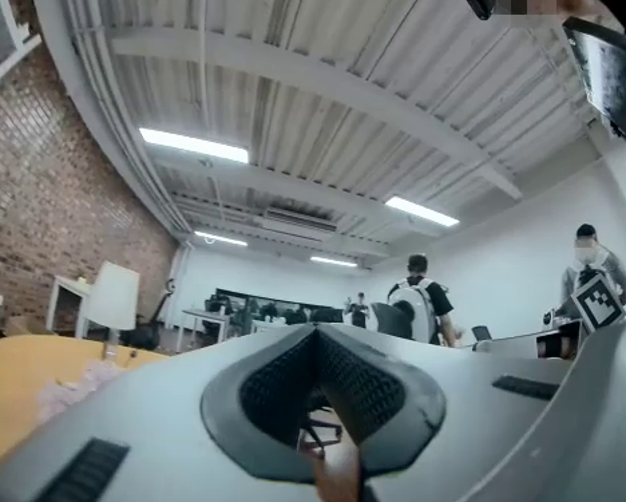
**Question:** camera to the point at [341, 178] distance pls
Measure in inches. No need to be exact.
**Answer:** ~106 in

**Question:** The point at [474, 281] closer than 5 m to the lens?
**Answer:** yep

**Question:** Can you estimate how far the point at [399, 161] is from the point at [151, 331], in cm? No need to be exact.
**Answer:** ~367 cm

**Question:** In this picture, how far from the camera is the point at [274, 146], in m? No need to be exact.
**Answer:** ~2.28 m

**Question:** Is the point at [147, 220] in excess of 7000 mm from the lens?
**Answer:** nope

